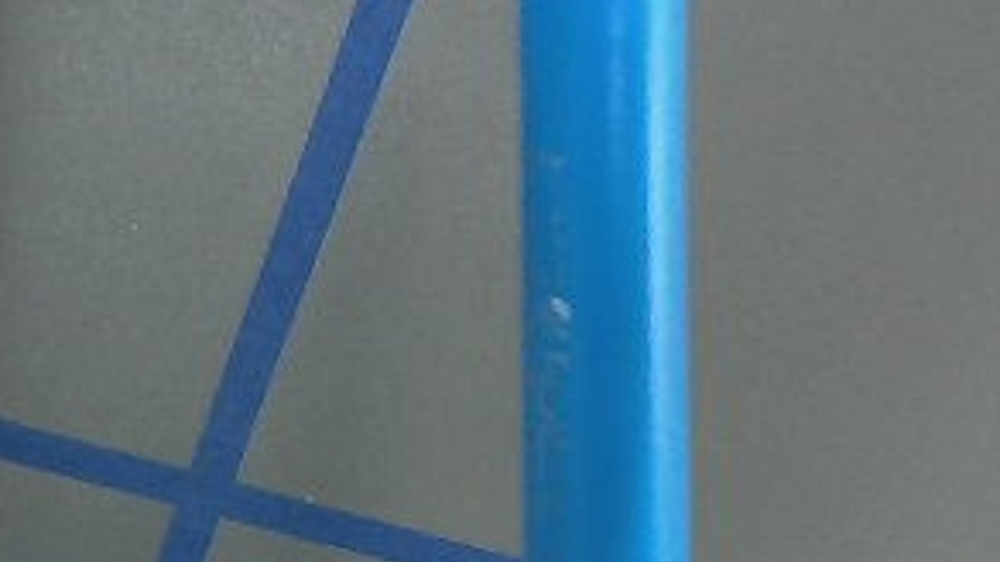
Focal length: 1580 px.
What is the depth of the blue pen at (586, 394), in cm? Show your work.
Physical size ~ 1.3 cm
Endpoints: (524, 395), (685, 393)
Apparent size = sqrt((685 - 524)**2 + (395 - 393)**2) = 161 px
Depth = focal length * physical size / apparent size = 1580 * 1.3 / 161 = 12.8 cm
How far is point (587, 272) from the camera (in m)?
0.124
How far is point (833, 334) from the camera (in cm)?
33.4
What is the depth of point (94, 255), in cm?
32.1
